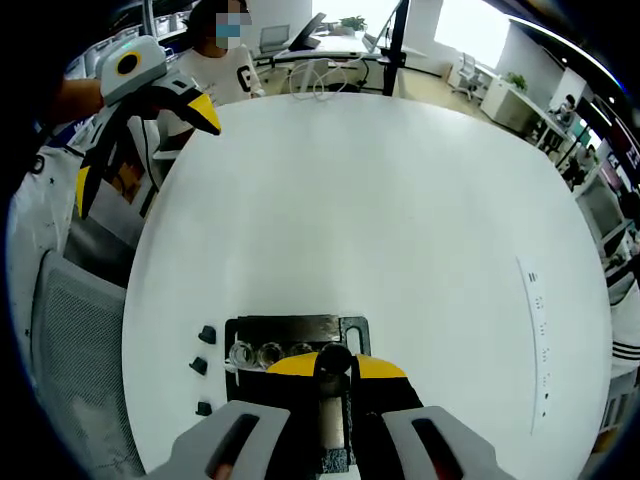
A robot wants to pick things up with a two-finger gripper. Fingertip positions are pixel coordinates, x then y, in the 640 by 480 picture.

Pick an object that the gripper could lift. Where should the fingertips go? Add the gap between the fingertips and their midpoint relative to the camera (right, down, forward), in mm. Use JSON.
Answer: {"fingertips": [[203, 350], [215, 319]], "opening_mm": 36, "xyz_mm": [-123, 82, 180]}

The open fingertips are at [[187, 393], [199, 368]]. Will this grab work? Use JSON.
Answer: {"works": false, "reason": "finger_hits_object"}

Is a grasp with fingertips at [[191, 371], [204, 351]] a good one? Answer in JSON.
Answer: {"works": true}

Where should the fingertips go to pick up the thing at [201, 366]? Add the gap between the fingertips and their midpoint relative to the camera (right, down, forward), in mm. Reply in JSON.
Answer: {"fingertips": [[195, 378], [208, 351]], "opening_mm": 36, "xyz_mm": [-131, 112, 166]}

